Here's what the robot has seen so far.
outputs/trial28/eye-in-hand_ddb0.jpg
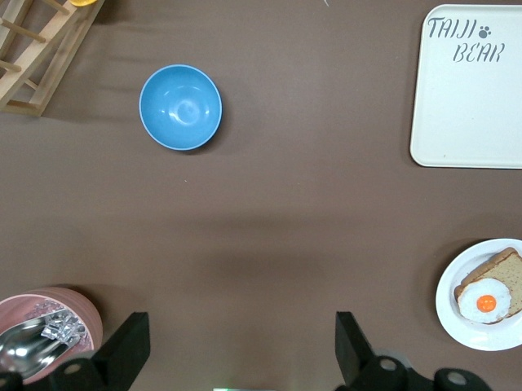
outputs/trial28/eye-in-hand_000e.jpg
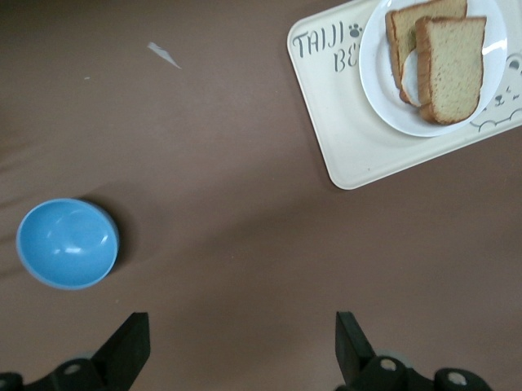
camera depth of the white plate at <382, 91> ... 0.49 m
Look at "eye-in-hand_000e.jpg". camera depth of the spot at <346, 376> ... 0.13 m
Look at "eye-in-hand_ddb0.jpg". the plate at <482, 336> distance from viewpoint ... 0.59 m
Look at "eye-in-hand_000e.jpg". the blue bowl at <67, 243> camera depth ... 0.48 m
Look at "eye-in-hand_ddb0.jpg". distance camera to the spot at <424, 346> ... 0.63 m
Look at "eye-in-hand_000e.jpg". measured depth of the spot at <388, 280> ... 0.55 m
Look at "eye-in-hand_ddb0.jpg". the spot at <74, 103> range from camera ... 0.56 m
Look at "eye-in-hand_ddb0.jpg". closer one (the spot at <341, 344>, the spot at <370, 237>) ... the spot at <341, 344>
